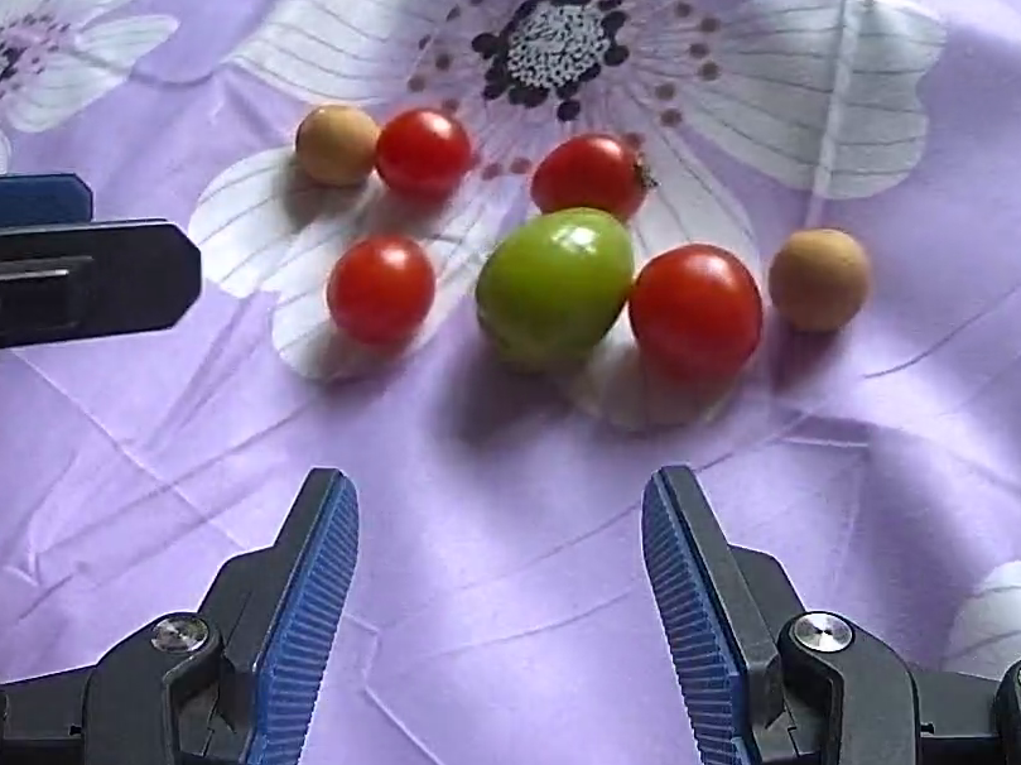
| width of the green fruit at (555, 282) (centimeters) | 3.7 |
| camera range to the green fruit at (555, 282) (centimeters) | 17.3 |
